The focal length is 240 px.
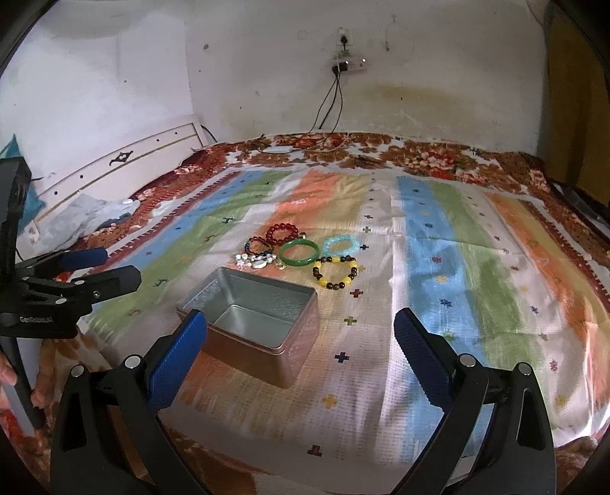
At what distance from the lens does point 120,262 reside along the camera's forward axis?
43.2cm

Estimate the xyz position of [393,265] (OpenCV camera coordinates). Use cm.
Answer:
(14.8, 2.7, 37.2)

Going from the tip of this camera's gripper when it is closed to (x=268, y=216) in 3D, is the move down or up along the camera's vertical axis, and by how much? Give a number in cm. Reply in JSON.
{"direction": "up", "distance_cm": 11.8}

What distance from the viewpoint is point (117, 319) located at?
0.954 feet

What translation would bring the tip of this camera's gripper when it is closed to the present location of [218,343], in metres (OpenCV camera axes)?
(-0.090, 0.061, 0.089)

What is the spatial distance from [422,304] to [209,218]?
20.54 inches

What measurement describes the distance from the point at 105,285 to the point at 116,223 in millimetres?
716

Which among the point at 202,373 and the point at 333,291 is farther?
the point at 333,291

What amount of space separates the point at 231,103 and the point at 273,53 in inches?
15.50

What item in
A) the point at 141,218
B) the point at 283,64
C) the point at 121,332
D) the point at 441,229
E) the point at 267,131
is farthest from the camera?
the point at 267,131

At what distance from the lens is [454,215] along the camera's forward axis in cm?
50.4

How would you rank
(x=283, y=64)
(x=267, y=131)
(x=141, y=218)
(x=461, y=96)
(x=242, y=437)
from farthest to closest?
(x=267, y=131), (x=283, y=64), (x=461, y=96), (x=141, y=218), (x=242, y=437)

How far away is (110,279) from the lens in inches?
4.25

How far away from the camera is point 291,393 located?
0.683 ft

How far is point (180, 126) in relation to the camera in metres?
1.11

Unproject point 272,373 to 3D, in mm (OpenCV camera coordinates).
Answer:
(-31, 120, 202)

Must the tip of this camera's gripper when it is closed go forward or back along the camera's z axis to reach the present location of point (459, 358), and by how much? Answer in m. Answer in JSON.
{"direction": "back", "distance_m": 0.064}

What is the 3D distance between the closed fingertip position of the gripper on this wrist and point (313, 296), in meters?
0.11

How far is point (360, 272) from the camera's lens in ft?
1.22

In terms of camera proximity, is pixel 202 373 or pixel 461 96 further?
pixel 461 96

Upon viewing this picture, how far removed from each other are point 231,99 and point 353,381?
1.44 meters

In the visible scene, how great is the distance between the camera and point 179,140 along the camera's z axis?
3.651ft

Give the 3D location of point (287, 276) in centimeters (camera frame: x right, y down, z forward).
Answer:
(-2.8, 4.3, 37.5)

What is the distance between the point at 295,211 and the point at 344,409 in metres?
0.46

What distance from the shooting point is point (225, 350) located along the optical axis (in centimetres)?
21.9

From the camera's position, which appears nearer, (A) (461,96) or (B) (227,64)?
(A) (461,96)

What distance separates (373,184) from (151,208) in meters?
0.75
